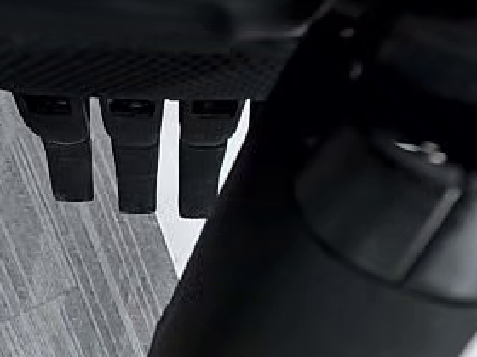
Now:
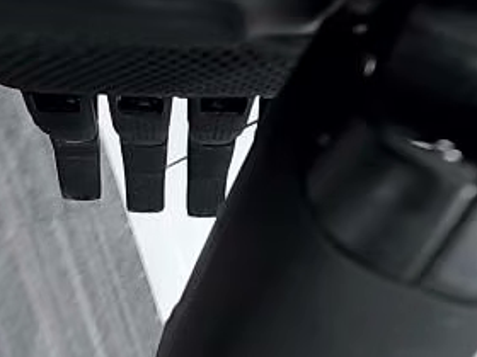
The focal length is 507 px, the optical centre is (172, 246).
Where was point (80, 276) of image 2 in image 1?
hidden
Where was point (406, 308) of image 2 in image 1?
on the gripper
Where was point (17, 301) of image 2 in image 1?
[20, 204]
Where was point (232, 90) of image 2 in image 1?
on the gripper
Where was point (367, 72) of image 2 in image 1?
on the gripper
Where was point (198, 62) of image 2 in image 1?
on the gripper
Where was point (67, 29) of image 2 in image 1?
on the gripper
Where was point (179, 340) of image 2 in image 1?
on the gripper
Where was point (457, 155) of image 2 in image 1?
on the gripper
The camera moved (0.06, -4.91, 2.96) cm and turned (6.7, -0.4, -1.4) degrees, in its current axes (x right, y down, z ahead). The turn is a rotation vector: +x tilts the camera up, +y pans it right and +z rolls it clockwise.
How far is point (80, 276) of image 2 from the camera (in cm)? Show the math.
Match in image 1: hidden, so can't triangulate
Depth ≈ 67.0 cm
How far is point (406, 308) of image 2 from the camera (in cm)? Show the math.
Match in image 1: it moves with the camera, so can't triangulate
Depth ≈ 4.5 cm
